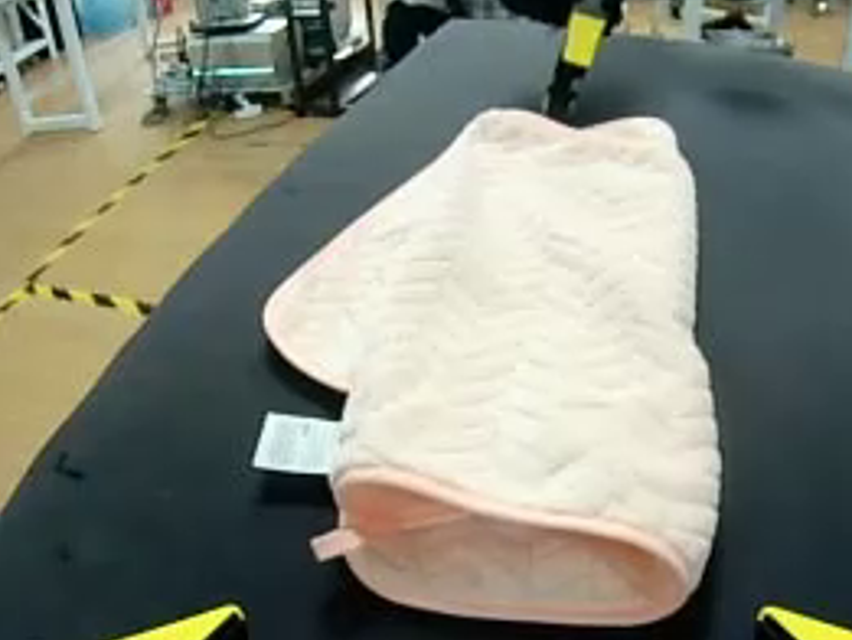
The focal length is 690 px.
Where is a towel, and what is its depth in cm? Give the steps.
Position in the image: (497, 318)
Edge pixels: (340, 389), (701, 354)
Size in the image = √((701 - 340)² + (389 - 354)²) = 363 px
True size ≈ 16.7 cm
Depth = focal length × true size / size in the image = 690 × 16.7 / 363 = 31.7 cm
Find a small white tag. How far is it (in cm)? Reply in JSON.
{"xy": [301, 445], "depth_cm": 31.1}
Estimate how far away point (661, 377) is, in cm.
30.4
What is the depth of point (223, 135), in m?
2.31
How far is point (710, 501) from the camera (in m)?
0.26
